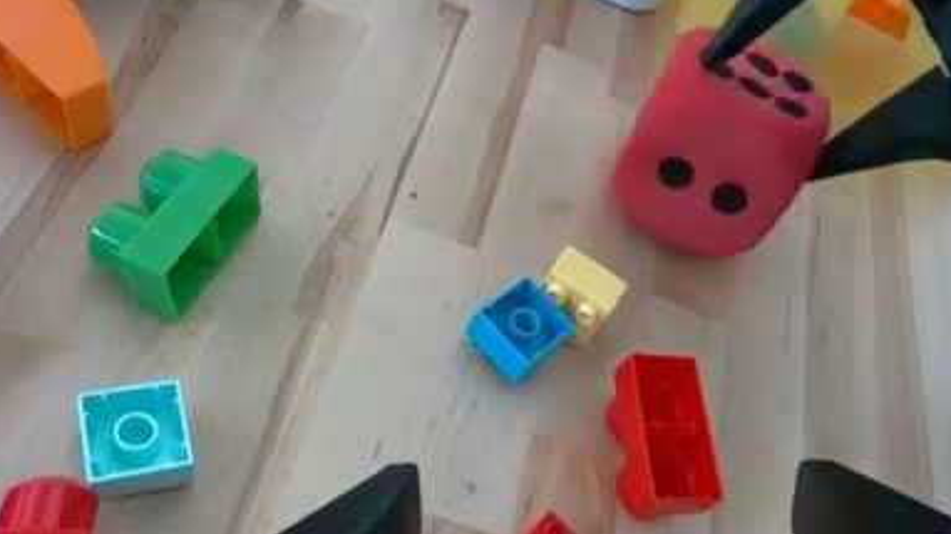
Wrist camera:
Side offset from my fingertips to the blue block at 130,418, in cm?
left 14.9
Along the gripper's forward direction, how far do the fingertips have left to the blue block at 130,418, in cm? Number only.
14.8
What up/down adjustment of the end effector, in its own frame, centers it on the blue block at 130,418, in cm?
down 5.7
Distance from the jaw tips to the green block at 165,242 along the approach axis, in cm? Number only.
18.9
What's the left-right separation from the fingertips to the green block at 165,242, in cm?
left 14.8
